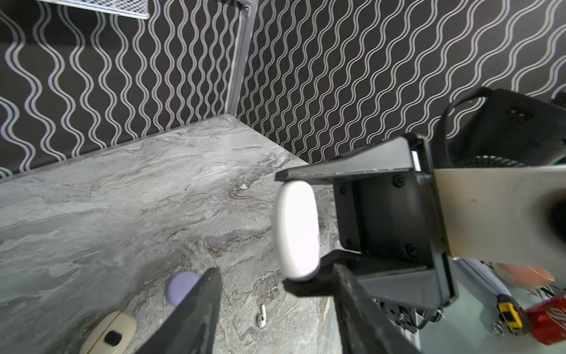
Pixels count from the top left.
the lavender case seen at (183,286) or the spot at (408,180) farther away	The lavender case seen at (183,286)
measured depth of the spot at (348,296)	74 millimetres
nearer the camera, the spot at (401,334) or the spot at (133,96)	The spot at (401,334)
farther of the spot at (347,199) and the beige case seen at (108,332)	The beige case seen at (108,332)
